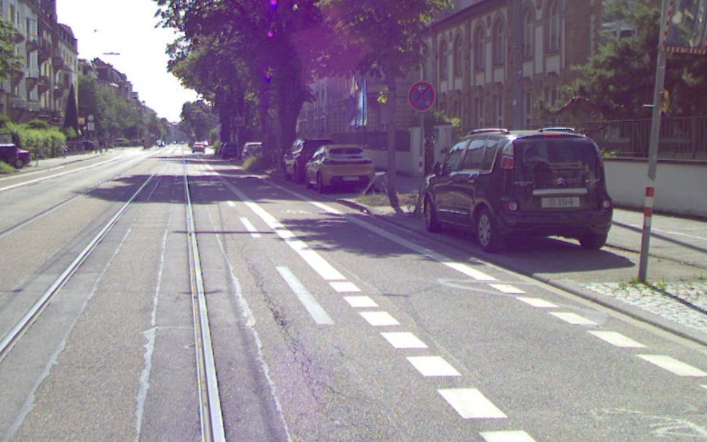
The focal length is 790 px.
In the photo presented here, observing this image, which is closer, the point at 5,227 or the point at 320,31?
the point at 5,227

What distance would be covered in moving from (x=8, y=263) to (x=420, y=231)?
23.3ft

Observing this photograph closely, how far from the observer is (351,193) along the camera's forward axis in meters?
23.3

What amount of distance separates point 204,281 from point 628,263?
511 centimetres

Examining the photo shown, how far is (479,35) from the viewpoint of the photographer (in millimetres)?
41237

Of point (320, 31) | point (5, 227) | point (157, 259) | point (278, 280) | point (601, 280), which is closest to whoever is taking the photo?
point (278, 280)

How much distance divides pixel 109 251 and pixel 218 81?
5959cm

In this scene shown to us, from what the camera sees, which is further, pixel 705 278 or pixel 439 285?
pixel 705 278

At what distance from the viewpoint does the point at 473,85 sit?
1648 inches

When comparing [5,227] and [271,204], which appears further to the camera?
[271,204]

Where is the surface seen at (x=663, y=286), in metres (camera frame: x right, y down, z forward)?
(3.13, 0.62, 8.65)

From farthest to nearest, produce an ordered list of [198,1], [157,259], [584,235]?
[198,1], [584,235], [157,259]

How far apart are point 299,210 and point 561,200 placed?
7.48 meters

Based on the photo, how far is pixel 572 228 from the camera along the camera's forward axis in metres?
10.8

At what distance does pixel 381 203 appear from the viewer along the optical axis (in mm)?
18508

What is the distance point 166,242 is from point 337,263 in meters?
3.03

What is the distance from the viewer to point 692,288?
28.1 ft

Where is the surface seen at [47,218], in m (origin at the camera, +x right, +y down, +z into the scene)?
(-5.72, -0.01, 14.37)

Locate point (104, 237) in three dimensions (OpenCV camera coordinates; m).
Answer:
(-3.80, 0.25, 11.83)

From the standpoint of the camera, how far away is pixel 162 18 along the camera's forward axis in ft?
134

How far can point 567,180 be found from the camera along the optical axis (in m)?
10.8

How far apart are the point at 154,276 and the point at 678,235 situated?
791 cm

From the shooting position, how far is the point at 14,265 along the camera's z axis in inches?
358
